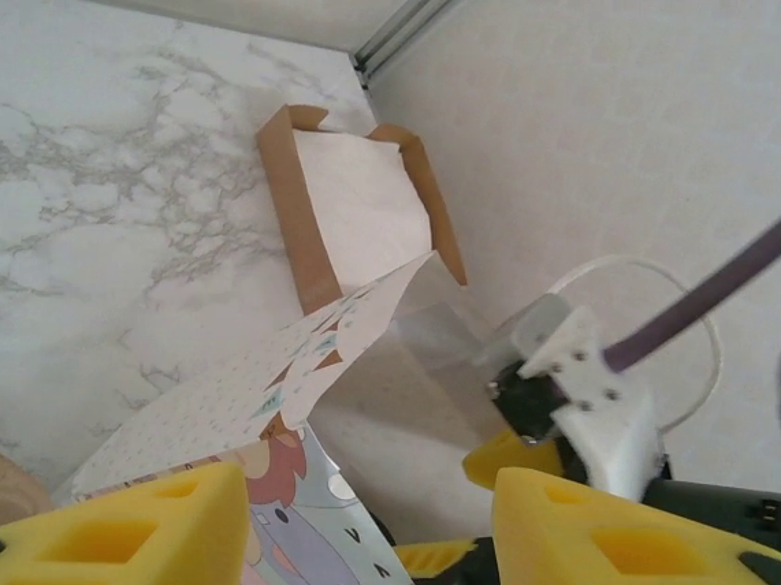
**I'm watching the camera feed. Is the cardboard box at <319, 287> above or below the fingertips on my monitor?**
above

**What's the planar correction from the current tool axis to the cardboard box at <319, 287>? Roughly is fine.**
left 5 centimetres, then down 15 centimetres

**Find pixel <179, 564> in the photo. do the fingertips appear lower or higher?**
higher

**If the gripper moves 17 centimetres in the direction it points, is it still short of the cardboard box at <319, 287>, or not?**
yes

